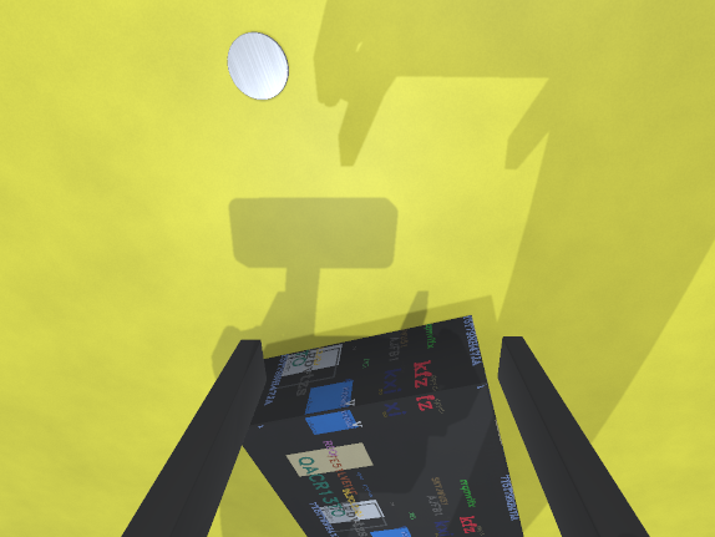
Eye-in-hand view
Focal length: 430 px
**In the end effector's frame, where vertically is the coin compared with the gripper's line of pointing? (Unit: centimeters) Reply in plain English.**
Just 7.0 centimetres up.

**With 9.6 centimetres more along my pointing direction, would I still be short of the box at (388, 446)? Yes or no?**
No.

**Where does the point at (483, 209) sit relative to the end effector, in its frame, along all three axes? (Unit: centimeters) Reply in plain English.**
That's 4.5 centimetres to the right, 1.4 centimetres up and 9.3 centimetres forward.

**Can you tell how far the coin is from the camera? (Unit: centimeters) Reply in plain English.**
It's 16.1 centimetres away.

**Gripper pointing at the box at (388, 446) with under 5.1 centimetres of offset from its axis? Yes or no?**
No.

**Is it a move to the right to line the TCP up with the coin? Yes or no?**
No.

